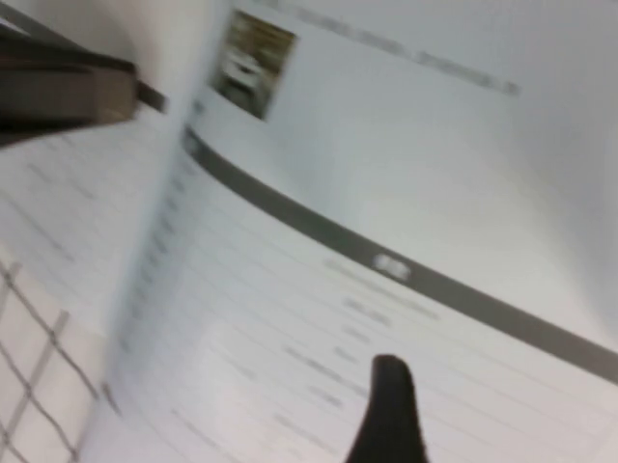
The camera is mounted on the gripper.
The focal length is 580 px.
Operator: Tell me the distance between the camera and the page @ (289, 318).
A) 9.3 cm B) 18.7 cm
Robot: B
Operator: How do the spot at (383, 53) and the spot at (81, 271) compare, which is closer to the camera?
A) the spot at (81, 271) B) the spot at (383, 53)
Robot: B
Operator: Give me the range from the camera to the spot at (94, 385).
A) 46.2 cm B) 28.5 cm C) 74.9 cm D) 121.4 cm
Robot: B
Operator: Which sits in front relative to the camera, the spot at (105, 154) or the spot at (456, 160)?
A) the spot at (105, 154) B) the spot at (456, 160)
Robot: B
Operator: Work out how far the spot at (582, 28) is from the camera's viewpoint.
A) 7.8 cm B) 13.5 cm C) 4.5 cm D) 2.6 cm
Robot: B
